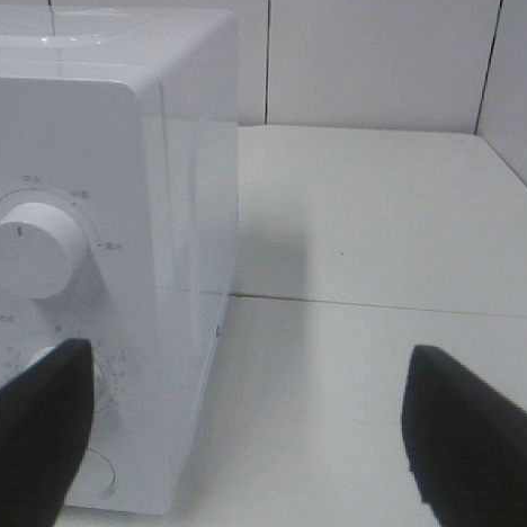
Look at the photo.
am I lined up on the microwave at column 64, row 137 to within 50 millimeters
No

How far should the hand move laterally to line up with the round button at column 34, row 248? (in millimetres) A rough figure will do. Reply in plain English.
85 millimeters to the left.

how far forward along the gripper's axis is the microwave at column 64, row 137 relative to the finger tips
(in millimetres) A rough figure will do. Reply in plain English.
About 117 millimeters.

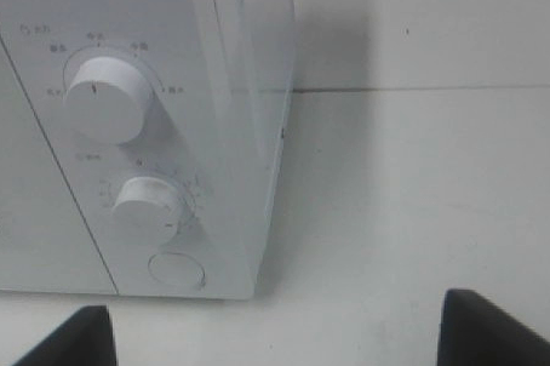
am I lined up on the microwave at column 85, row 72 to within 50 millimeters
No

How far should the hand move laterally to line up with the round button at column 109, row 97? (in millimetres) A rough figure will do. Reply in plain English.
65 millimeters to the left.

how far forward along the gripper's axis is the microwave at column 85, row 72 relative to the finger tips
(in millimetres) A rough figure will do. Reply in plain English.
About 170 millimeters.

